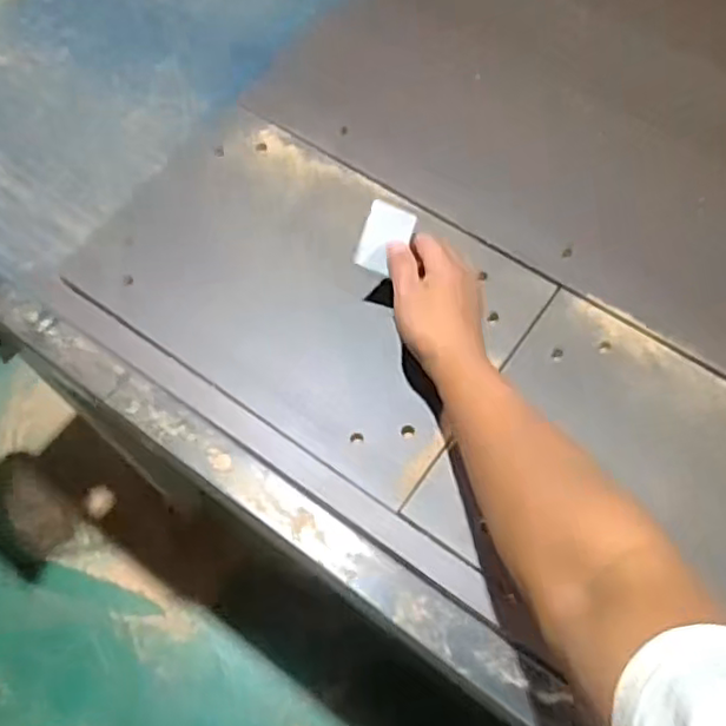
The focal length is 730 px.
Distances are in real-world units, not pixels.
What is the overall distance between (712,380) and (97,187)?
2.039ft

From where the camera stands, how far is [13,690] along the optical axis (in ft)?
4.345

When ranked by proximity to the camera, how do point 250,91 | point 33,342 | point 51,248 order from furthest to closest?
1. point 250,91
2. point 51,248
3. point 33,342

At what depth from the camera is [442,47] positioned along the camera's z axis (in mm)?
796

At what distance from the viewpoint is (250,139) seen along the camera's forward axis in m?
0.763

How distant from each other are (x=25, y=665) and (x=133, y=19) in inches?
44.14

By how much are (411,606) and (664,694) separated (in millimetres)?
286

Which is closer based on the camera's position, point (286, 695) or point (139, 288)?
point (139, 288)

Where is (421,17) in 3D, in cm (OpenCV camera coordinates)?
(6.6, -38.9, 82.5)

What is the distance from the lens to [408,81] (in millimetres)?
784

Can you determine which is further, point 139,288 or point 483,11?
point 483,11

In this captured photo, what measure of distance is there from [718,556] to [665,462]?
0.082m

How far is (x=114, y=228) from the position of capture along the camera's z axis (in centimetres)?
73.0

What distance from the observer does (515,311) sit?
0.672 m

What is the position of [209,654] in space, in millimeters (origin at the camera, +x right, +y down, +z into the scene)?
(-281, 532, 1338)

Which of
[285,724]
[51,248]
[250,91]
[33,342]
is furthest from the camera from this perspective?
[285,724]

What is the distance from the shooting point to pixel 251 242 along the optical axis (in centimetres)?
70.9

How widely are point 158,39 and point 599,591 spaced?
777mm

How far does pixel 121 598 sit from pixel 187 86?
3.181ft

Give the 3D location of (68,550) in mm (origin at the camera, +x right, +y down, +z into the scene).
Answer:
(-572, 365, 1425)

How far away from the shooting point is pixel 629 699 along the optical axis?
11.44 inches

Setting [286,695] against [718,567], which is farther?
[286,695]

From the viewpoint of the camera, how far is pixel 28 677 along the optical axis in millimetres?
1329
